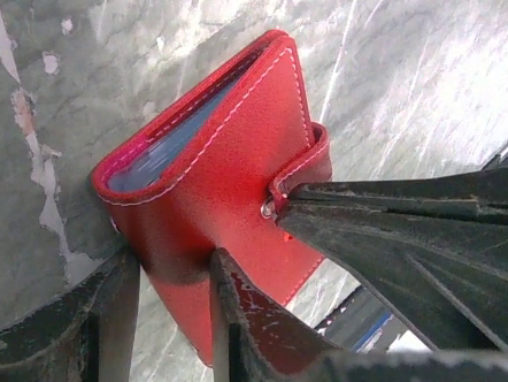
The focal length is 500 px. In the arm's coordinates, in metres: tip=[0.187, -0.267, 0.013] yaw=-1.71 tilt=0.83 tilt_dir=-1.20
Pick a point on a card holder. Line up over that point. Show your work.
Card holder: at (195, 182)
Where the gripper would land: (172, 254)
Gap right in the picture ≈ 0.002 m
Gap up in the picture ≈ 0.027 m
Picture right, in the arm's axes = (cos(yaw), sin(yaw)) = (cos(-1.71), sin(-1.71)) = (-0.139, -0.990)
Picture up, in the arm's axes = (-sin(yaw), cos(yaw)) = (0.990, -0.139)
Move = gap right × picture right + gap up × picture up = 0.002 × (-0.139, -0.990) + 0.027 × (0.990, -0.139) = (0.026, -0.006) m
Target = tip + move = (0.187, -0.267) + (0.026, -0.006) = (0.213, -0.273) m
Distance to move = √(0.026² + (-0.006)²) = 0.027 m
Lined up before the move (within 0.02 m)? 0.027 ≥ 0.02, so no
